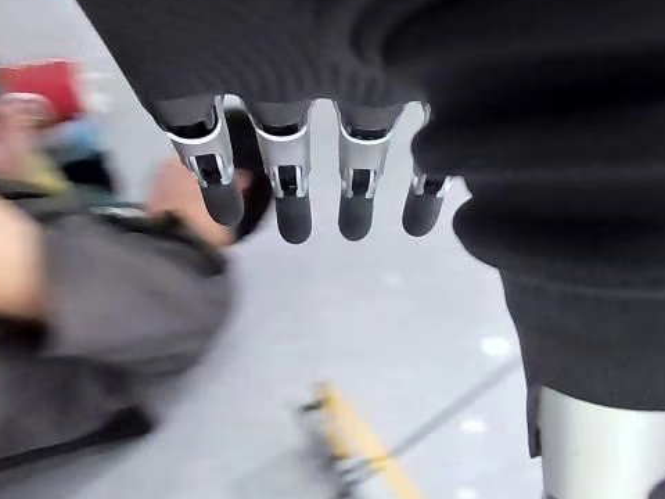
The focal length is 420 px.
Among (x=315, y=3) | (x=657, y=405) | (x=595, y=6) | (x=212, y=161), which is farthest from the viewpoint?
(x=212, y=161)

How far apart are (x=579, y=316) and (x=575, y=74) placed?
0.227ft

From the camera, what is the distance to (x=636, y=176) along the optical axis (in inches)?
2.99

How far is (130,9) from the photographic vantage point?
77 mm

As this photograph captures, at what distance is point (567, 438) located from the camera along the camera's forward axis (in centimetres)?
14.5

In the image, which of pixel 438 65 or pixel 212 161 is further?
pixel 212 161

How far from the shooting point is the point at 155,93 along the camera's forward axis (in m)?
0.089

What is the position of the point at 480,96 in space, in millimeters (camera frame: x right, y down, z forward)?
(29, -30, 84)

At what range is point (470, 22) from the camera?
0.223ft

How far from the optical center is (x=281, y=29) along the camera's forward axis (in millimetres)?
80

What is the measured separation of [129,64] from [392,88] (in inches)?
1.84

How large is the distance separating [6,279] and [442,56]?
497 mm

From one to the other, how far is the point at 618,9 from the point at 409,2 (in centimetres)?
3.1

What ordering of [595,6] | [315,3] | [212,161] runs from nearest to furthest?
[595,6]
[315,3]
[212,161]

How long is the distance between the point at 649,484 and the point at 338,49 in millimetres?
178

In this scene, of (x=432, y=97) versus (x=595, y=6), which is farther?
(x=432, y=97)

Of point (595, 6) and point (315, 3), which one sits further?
point (315, 3)

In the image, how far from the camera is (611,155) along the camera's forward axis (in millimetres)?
74

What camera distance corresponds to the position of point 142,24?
80 millimetres

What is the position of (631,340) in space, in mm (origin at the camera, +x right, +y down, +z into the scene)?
(83, 25, 107)

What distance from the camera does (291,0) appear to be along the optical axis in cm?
7.3

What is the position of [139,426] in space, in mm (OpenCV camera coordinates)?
(-290, 269, 646)
